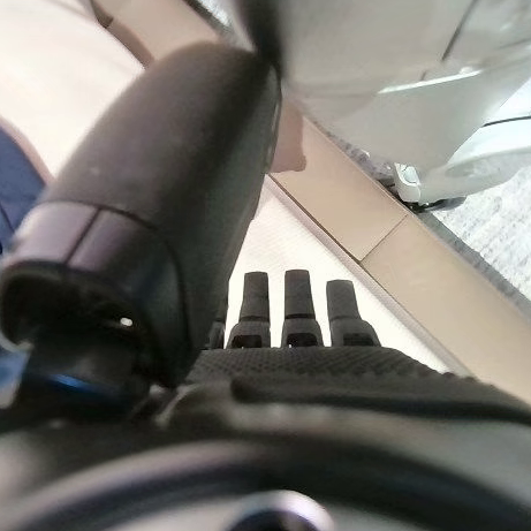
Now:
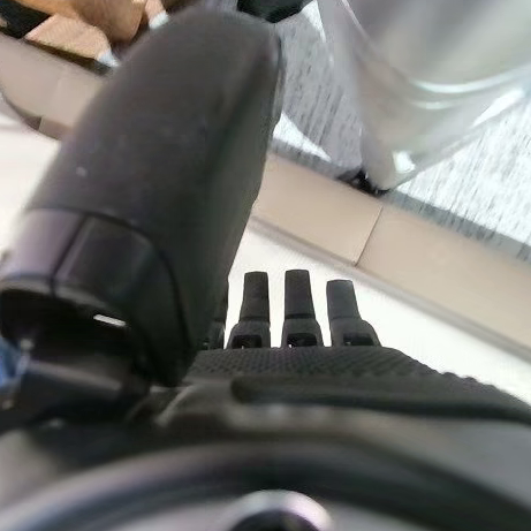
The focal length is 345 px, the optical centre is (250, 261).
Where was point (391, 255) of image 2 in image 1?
[399, 264]
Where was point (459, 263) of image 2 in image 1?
[465, 296]
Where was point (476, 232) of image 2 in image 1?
[498, 283]
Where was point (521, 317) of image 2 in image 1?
[510, 374]
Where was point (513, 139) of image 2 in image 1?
out of view
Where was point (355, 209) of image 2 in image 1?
[380, 206]
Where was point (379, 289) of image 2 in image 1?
[373, 292]
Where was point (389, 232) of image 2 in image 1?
[406, 241]
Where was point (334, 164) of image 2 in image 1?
[379, 169]
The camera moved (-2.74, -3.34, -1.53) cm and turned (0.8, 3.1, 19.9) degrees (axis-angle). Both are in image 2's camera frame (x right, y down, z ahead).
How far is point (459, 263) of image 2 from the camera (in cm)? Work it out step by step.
In image 1: (465, 296)
Lens distortion: small
Without the rotation = (465, 296) rotated by (-0.8, -3.1, -19.9) degrees = (440, 230)
Shift in y = 230 − 263 = -33 px
Pixels from centre = 230 − 261 = -31 px
Depth = (focal length × move down − pixels from centre × move ahead) ÷ shift = (345 × (-3.34) − (-31) × (-1.53)) ÷ (-33) = (-1152.3 − 47.43) ÷ (-33) = -1199.73 ÷ (-33) = 36.4 cm
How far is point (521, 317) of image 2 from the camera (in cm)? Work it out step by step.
In image 1: (510, 374)
Lens distortion: small
Without the rotation = (510, 374) rotated by (-0.8, -3.1, -19.9) degrees = (505, 286)
Shift in y = 286 − 317 = -31 px
Pixels from centre = 286 − 261 = 25 px
Depth = (focal length × move down − pixels from centre × move ahead) ÷ shift = (345 × (-3.34) − 25 × (-1.53)) ÷ (-31) = (-1152.3 − (-38.25)) ÷ (-31) = -1114.05 ÷ (-31) = 35.9 cm
